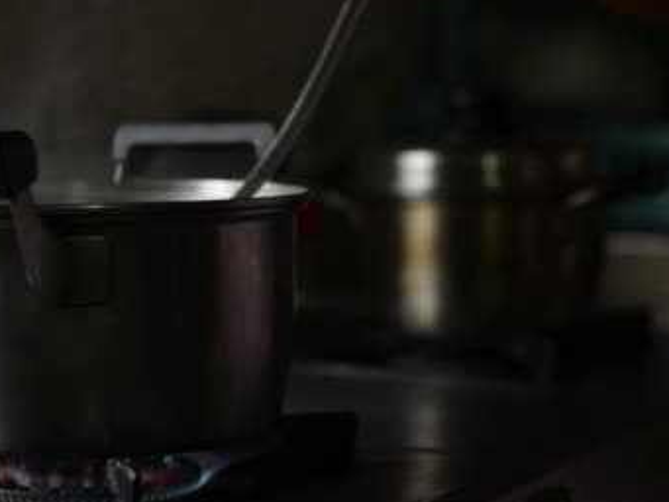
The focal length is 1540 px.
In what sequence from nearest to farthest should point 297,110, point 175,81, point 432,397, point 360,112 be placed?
point 297,110, point 432,397, point 175,81, point 360,112

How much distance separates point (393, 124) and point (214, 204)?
1.26 meters

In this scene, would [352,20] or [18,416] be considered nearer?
[18,416]

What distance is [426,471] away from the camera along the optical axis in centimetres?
96

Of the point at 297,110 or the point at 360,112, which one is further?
the point at 360,112

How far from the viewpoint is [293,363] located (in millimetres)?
1404

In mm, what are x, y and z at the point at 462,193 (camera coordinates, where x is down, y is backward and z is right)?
(-50, -1342, 111)

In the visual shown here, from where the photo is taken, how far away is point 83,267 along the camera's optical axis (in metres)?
0.77

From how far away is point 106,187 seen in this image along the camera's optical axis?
1.03m

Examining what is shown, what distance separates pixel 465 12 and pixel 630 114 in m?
0.27

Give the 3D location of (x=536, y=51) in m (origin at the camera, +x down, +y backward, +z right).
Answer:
(-0.30, -2.29, 0.30)

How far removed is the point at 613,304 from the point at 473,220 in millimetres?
661

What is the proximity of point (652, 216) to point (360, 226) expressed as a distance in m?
0.75

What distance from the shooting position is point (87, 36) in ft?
4.64

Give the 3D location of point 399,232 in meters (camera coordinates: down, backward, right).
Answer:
(-0.02, -1.38, 0.06)

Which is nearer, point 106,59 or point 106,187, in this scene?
point 106,187

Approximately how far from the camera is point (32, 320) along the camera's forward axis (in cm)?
79

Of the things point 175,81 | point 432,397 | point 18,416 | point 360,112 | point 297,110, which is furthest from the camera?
point 360,112

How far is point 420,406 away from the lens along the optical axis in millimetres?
1196

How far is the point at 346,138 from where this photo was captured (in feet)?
6.30

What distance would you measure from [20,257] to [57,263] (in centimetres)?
3

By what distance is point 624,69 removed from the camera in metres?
2.35

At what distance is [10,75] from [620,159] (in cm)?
98
